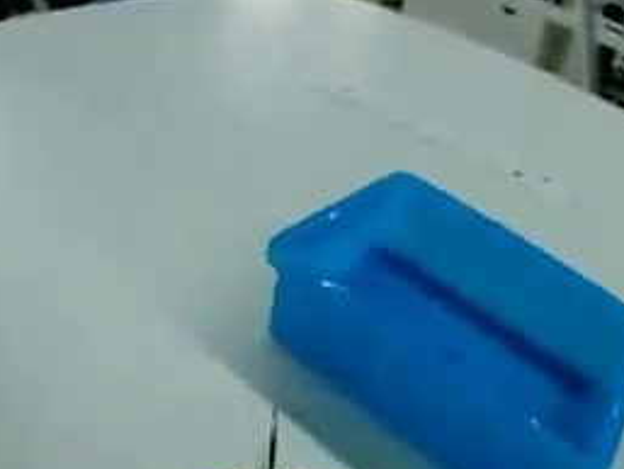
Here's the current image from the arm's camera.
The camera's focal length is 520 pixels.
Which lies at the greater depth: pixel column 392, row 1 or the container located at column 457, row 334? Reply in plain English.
Between the container located at column 457, row 334 and pixel column 392, row 1, the one that lies farther from the camera is pixel column 392, row 1.
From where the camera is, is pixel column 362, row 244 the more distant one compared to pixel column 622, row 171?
Nope.
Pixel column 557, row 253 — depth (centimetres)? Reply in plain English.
Looking through the camera, pixel column 557, row 253 is about 36.4cm away.
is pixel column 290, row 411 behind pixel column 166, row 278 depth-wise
Nope.
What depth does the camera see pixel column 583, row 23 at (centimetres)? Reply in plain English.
Pixel column 583, row 23 appears at a camera distance of 95.9cm.
